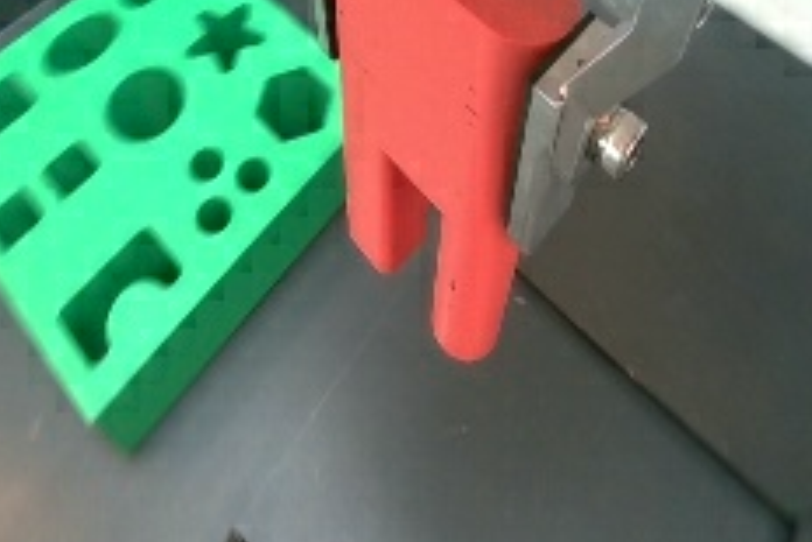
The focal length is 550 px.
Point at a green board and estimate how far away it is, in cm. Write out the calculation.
Position in the image: (155, 152)
Edge pixels: (3, 51), (267, 287)
Size in pixels = √((267 − 3)² + (287 − 51)²) = 354 px
Physical size ≈ 23.4 cm
Depth = focal length × physical size ÷ size in pixels = 550 × 23.4 ÷ 354 = 36.4 cm
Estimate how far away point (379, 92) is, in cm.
14.8
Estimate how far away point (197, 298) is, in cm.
31.1
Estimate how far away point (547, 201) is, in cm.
12.4
